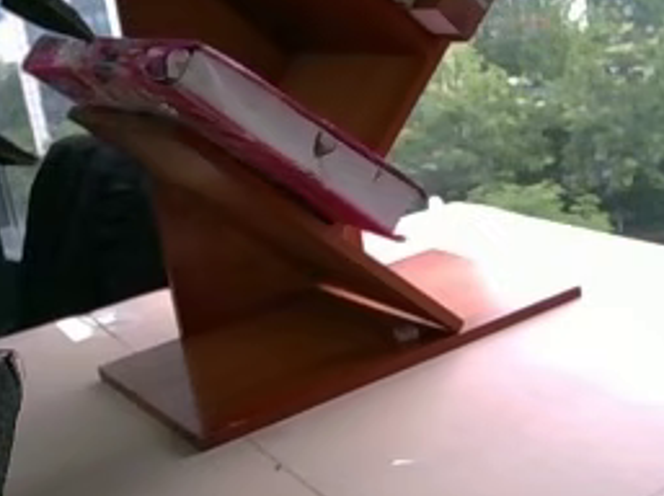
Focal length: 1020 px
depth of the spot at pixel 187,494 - 47 centimeters
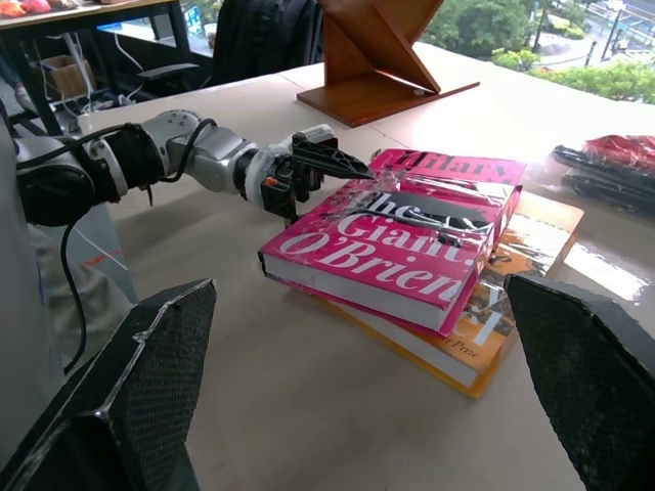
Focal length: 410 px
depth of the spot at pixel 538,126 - 53 centimeters
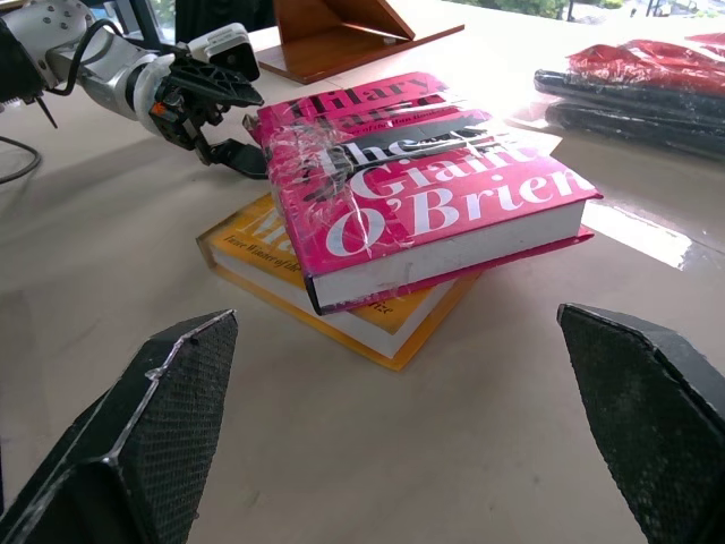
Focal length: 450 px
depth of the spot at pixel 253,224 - 28 centimeters
